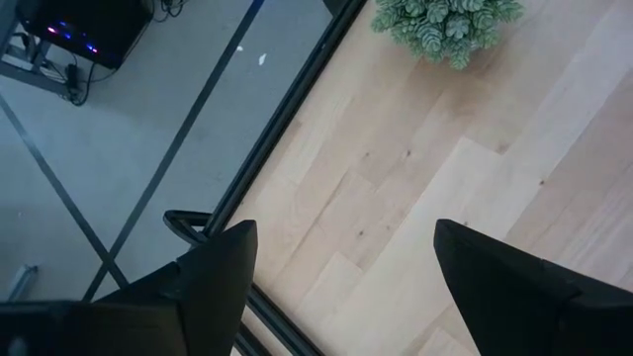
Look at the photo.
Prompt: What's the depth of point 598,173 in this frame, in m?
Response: 0.305m

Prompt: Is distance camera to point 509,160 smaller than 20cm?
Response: no

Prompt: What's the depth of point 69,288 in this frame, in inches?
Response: 78.7in

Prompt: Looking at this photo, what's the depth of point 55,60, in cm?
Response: 244.5cm

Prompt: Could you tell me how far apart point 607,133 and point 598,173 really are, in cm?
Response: 4.0cm

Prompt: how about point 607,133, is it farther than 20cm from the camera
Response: yes

